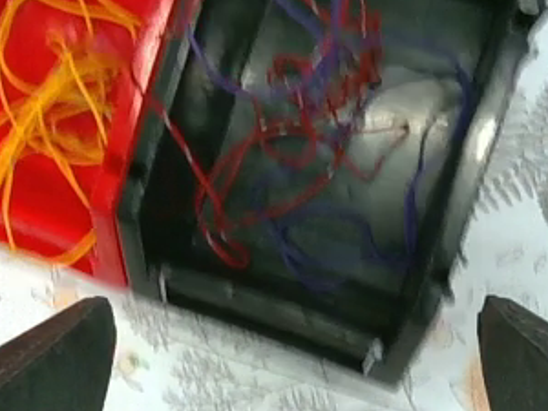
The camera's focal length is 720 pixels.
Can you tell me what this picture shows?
A gripper's view from above of a black bin holding tangled red and purple strands, beside a red bin with yellow-orange strands, on a light patterned surface.
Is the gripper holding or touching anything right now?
No, the gripper doesn't appear to be holding anything.
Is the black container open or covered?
Open at the top
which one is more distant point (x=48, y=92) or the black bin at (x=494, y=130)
Looks like point (x=48, y=92).
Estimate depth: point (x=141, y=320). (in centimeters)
Depth: 34.2 centimeters.
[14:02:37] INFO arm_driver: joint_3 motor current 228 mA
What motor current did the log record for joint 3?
228 mA
